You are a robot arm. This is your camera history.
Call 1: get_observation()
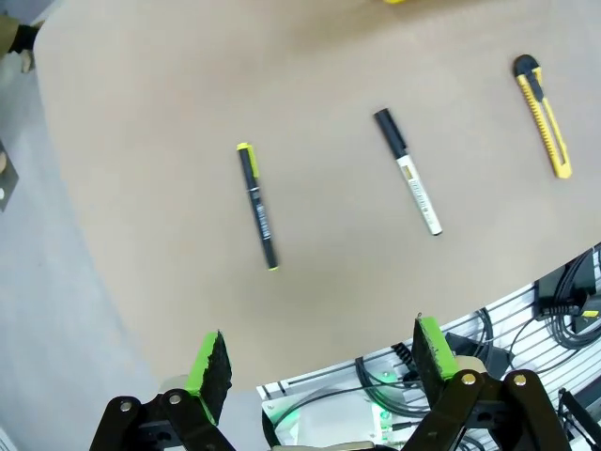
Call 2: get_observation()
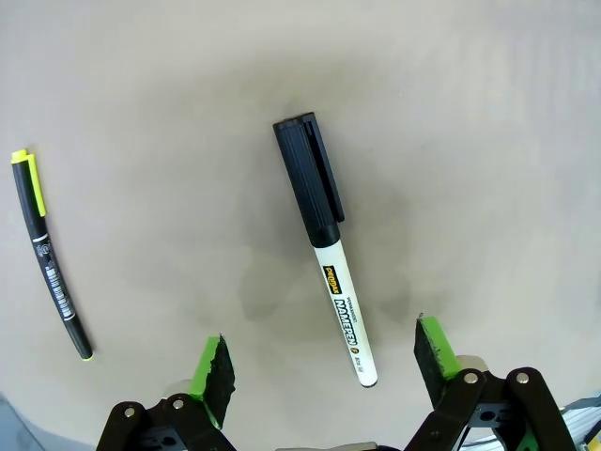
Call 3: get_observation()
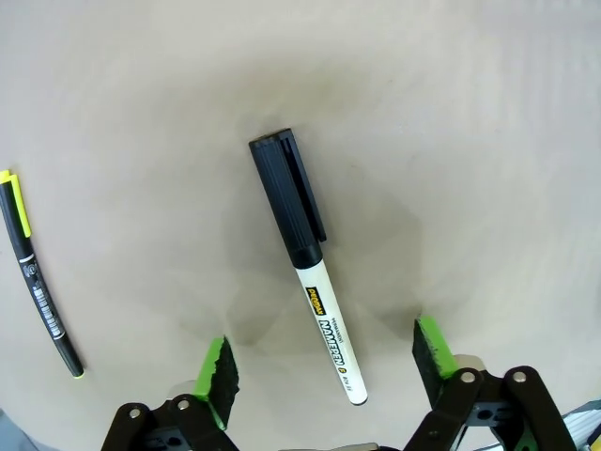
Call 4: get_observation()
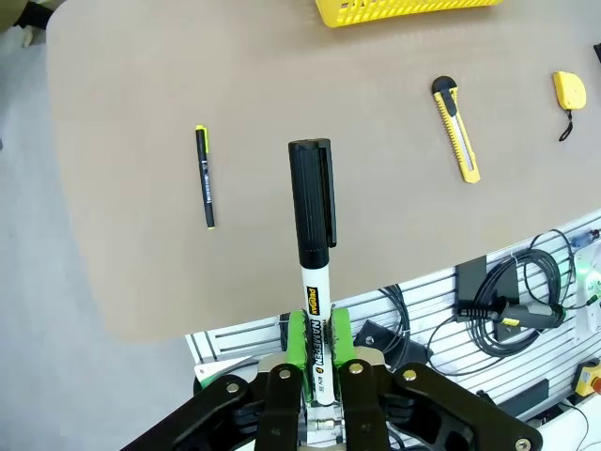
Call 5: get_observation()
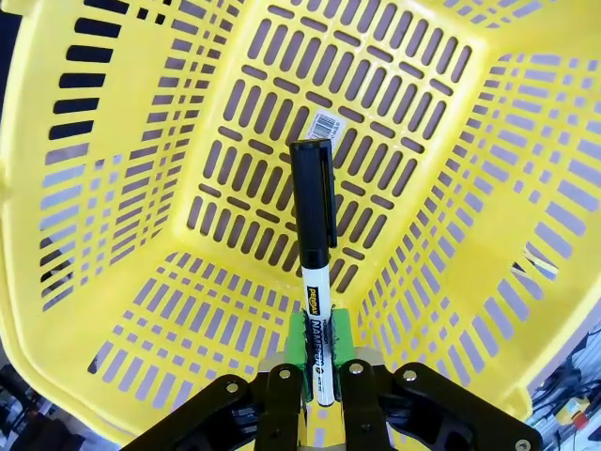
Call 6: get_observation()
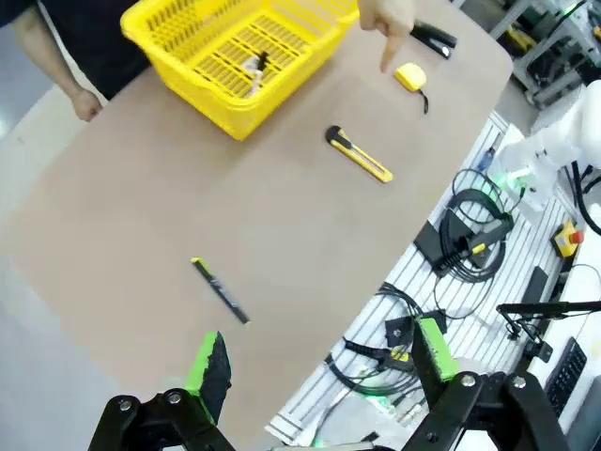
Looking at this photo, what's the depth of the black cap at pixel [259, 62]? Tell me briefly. Its depth is about 58.6 cm.
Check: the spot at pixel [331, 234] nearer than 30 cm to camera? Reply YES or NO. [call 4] YES
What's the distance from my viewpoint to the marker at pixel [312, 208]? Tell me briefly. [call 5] Its depth is about 12.1 cm.
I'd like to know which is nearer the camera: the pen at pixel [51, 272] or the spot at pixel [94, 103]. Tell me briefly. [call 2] That would be the spot at pixel [94, 103].
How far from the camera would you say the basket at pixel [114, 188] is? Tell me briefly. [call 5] It's roughly 18.7 cm from the lens.
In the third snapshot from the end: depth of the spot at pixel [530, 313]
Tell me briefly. It's 52.6 cm away.
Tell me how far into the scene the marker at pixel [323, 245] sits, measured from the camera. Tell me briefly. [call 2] I'd say 13.4 cm.
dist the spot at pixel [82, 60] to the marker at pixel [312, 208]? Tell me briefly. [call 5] 11.7 cm
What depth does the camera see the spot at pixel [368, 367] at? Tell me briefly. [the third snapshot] Around 15.9 cm.
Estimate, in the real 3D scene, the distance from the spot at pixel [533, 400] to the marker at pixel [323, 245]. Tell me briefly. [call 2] About 9.5 cm, straight-line.
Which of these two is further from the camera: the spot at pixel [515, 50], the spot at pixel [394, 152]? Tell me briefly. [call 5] The spot at pixel [394, 152] is further away.
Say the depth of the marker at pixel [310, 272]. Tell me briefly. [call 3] I'd estimate 13.1 cm.
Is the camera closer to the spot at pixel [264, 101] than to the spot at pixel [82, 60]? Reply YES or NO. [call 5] NO
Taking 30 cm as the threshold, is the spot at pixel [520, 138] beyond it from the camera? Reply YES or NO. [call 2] NO
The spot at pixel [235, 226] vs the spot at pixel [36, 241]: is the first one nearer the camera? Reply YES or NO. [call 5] NO
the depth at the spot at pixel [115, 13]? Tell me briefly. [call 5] I'd say 11.3 cm.
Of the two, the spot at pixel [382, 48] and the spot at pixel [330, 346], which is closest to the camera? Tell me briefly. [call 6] That would be the spot at pixel [330, 346].
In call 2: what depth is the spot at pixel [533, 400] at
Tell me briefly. Approximately 7.3 cm.
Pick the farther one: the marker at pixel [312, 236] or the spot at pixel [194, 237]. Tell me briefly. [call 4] That's the spot at pixel [194, 237].
